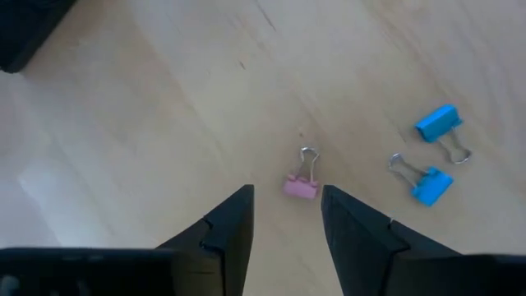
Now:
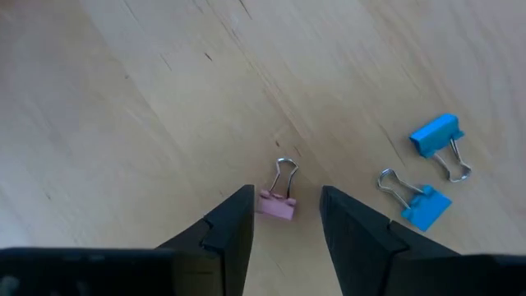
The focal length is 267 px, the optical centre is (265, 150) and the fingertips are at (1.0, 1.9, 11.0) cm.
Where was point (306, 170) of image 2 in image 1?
[327, 156]
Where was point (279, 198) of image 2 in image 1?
[304, 181]
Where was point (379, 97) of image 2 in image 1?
[387, 93]
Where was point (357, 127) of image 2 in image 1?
[369, 118]
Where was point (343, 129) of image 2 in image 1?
[357, 121]
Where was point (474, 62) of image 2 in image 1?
[471, 60]
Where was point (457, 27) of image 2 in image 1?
[454, 30]
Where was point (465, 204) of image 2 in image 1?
[468, 182]
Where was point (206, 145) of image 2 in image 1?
[242, 139]
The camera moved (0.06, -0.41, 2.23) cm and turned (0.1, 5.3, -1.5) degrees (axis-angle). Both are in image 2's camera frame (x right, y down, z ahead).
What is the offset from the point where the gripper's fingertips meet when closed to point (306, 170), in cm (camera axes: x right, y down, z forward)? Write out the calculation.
Same point in image 1: (327, 156)
Lens distortion: small
Without the rotation = (327, 156) rotated by (-0.1, -5.3, 1.5) degrees = (301, 158)
Disparity in y = 158 − 170 = -12 px
Pixels from centre = 158 − 150 = 8 px
Depth = (focal length × move down − pixels from centre × move ahead) / disparity = (267 × (-0.41) − 8 × 2.23) / (-12) = (-109.47 − 17.84) / (-12) = -127.31 / (-12) = 10.6 cm
Right of the camera = (x − centre x) × depth / focal length = (306 − 265) × 10.6 / 267 = 1.6 cm
Down from the camera = (y − centre y) × depth / focal length = (170 − 150) × 10.6 / 267 = 0.8 cm
From the fingertips = (right, down, depth) − fingertips = (1.6, 0.8, 10.6) − (1.0, 1.9, 11.0) = (0.6, -1.1, -0.4) cm
Would the fingertips close on that exact spot? maybe
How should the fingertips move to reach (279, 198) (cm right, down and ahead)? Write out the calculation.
Same point in image 1: (304, 181)
Lens distortion: small
Without the rotation = (304, 181) rotated by (-0.1, -5.3, 1.5) degrees = (278, 182)
Disparity in y = 182 − 198 = -16 px
Pixels from centre = 182 − 150 = 32 px
Depth = (focal length × move down − pixels from centre × move ahead) / disparity = (267 × (-0.41) − 32 × 2.23) / (-16) = (-109.47 − 71.36) / (-16) = -180.83 / (-16) = 11.3 cm
Right of the camera = (x − centre x) × depth / focal length = (279 − 265) × 11.3 / 267 = 0.6 cm
Down from the camera = (y − centre y) × depth / focal length = (198 − 150) × 11.3 / 267 = 2.0 cm
From the fingertips = (right, down, depth) − fingertips = (0.6, 2.0, 11.3) − (1.0, 1.9, 11.0) = (-0.4, 0.1, 0.3) cm
Would the fingertips close on that exact spot? yes
